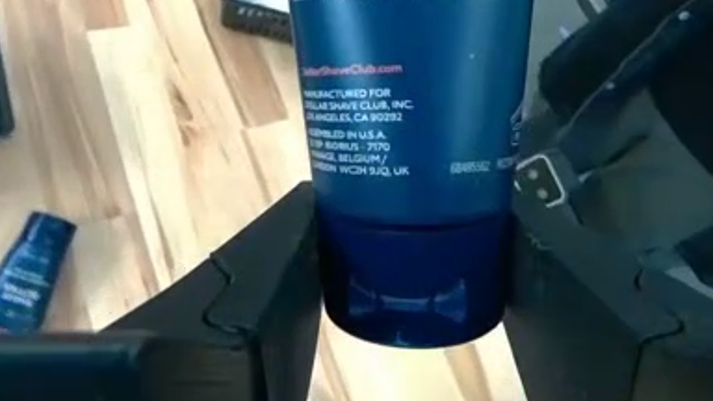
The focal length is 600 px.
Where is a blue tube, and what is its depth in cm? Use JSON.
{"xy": [8, 310], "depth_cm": 33.4}
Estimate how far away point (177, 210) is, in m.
0.418
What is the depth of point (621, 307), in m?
0.064
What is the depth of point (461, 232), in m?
0.086
